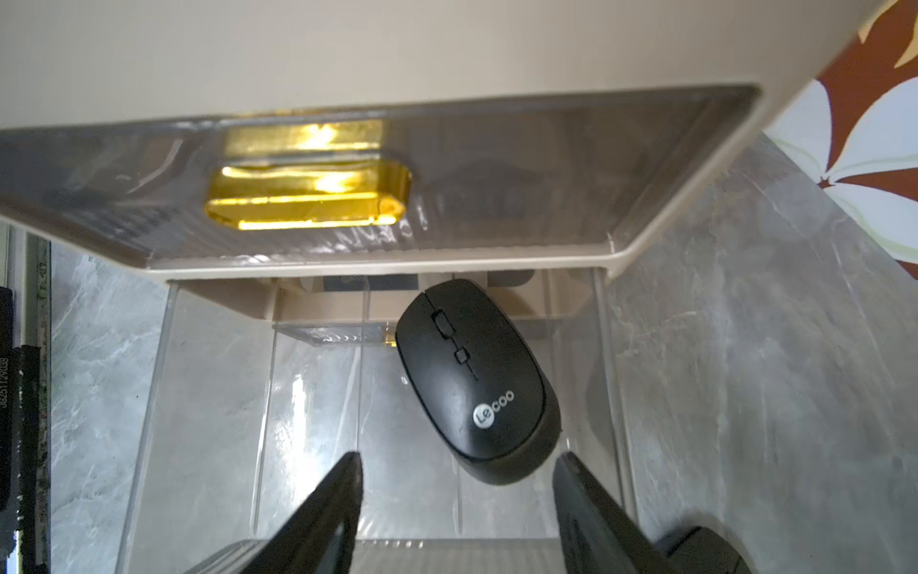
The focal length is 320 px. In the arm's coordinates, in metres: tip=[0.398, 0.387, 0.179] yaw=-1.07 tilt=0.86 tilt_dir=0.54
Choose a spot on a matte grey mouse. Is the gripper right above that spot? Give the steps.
Matte grey mouse: at (482, 387)
Where the gripper would land: (464, 456)
Gap right in the image: about 0.008 m
Gap up in the image: about 0.027 m
Image right, in the arm's axes = (cos(yaw), sin(yaw)) = (cos(-1.07), sin(-1.07)) = (0.480, -0.877)
Image up, in the arm's axes = (-sin(yaw), cos(yaw)) = (0.877, 0.480)
Move = gap right * image right + gap up * image up = 0.008 * (0.480, -0.877) + 0.027 * (0.877, 0.480) = (0.028, 0.006) m
Target = tip + move = (0.398, 0.387) + (0.028, 0.006) = (0.426, 0.393) m
Length of the move = sqrt(0.028^2 + 0.006^2) = 0.029 m
Lined up (within 0.02 m)? 0.029 >= 0.02, so no
